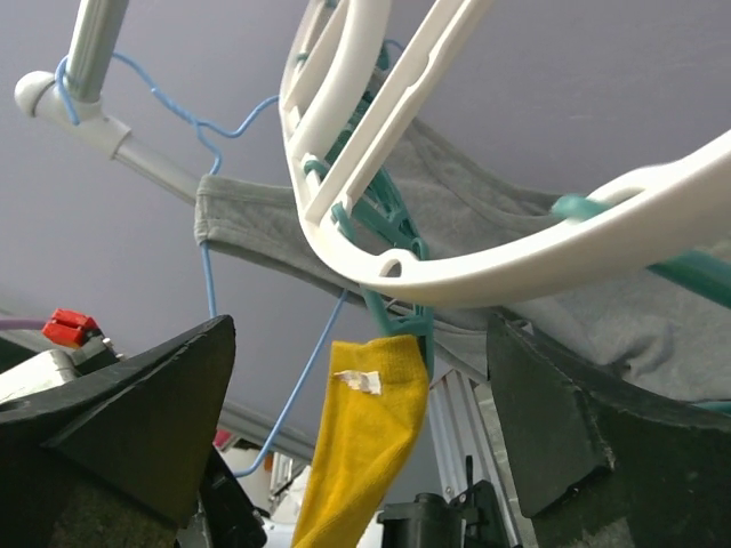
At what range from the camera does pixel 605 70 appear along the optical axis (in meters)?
0.487

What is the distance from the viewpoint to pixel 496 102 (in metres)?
0.501

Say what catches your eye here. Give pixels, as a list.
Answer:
- teal clip [399,314]

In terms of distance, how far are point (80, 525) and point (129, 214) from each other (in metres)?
0.568

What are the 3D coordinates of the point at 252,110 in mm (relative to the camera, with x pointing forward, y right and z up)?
(511, -139, 185)

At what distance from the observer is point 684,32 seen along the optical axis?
0.471 meters

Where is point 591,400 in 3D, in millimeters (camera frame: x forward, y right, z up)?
(80, 39, -23)

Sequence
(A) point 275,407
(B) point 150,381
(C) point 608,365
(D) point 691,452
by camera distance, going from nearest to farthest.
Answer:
(D) point 691,452 → (B) point 150,381 → (C) point 608,365 → (A) point 275,407

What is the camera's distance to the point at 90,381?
0.090 m

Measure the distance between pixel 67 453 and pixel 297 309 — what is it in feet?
1.905

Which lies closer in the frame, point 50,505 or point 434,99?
point 50,505

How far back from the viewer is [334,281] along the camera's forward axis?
33.0cm

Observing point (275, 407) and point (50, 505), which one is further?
point (275, 407)

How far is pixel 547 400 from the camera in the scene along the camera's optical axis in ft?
0.316

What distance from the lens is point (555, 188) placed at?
555 millimetres

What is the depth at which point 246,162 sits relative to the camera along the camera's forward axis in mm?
541

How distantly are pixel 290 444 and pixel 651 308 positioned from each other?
1.891 feet

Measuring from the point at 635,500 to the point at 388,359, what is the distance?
169 mm
